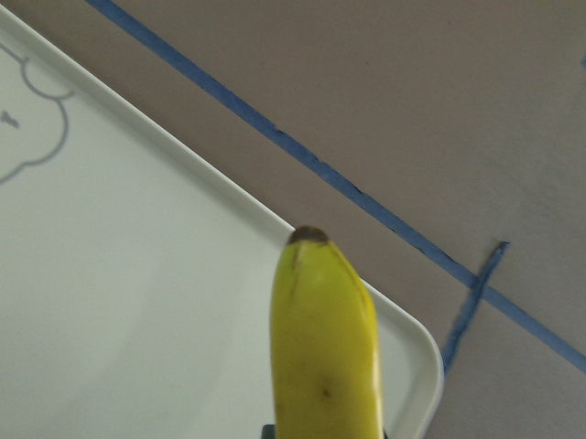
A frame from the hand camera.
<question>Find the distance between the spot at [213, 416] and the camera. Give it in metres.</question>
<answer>0.230</answer>
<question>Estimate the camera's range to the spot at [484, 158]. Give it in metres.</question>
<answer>0.298</answer>
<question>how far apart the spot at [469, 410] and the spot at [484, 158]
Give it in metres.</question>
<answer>0.168</answer>
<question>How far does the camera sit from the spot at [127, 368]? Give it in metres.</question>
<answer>0.223</answer>
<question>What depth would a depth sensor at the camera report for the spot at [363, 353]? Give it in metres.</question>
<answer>0.116</answer>
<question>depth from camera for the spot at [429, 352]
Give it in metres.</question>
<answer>0.258</answer>
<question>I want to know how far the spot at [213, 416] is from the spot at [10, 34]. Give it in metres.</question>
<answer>0.236</answer>
